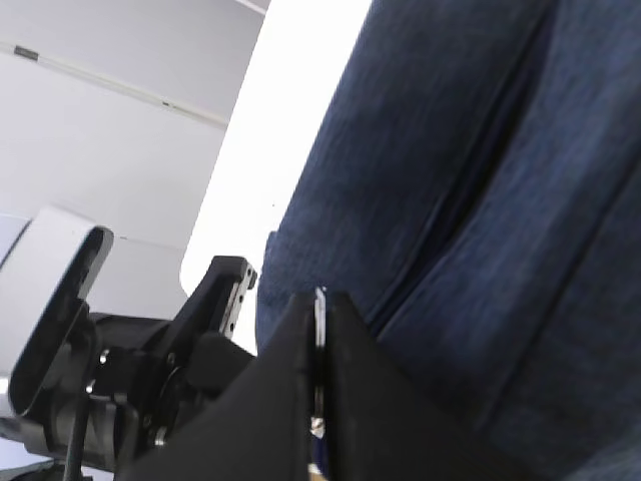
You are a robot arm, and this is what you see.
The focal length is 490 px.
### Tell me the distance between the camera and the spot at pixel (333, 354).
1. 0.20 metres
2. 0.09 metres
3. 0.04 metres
2

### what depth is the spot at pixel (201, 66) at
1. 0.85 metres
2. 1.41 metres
2

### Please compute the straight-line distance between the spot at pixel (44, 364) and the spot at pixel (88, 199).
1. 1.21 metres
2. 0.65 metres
1

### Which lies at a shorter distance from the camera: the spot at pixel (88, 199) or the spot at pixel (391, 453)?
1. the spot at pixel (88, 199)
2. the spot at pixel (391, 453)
2

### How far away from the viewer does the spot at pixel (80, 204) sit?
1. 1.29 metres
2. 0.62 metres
1

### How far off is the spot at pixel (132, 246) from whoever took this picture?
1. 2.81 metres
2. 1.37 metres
2

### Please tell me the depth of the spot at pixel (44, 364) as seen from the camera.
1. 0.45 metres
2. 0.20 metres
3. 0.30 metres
2

